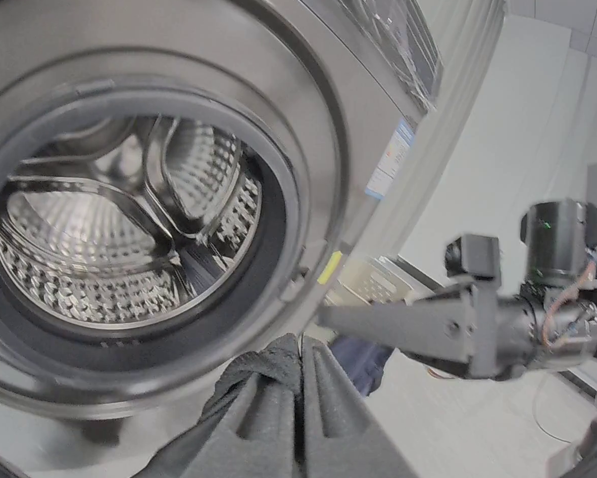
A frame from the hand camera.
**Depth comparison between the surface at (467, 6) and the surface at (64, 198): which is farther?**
The surface at (467, 6).

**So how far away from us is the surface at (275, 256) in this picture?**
31.4cm.

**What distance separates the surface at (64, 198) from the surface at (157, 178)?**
17.0cm.

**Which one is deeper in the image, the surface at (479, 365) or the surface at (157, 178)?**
The surface at (157, 178).

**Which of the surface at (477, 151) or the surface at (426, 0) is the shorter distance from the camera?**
The surface at (426, 0).

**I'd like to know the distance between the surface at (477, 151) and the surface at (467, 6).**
119.6cm.

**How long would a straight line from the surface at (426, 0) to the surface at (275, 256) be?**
139.7cm.

